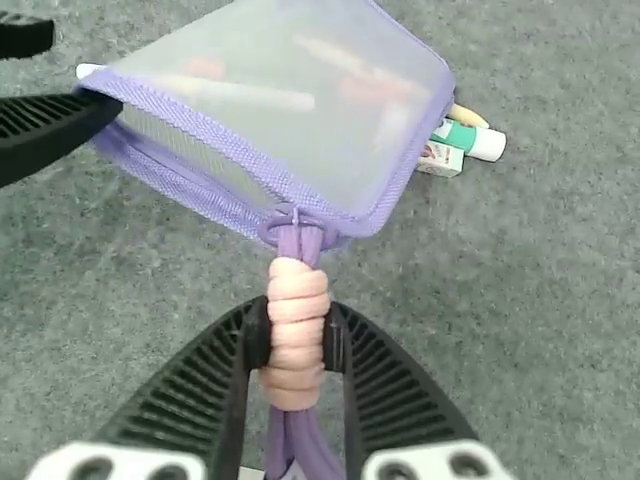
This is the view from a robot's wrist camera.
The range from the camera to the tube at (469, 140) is 0.296 metres.
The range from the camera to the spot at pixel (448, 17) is 0.331 metres.
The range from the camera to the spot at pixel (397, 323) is 0.274 metres.
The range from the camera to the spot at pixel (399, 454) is 0.078 metres.
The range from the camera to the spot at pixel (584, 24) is 0.353 metres.
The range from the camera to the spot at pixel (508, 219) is 0.301 metres.
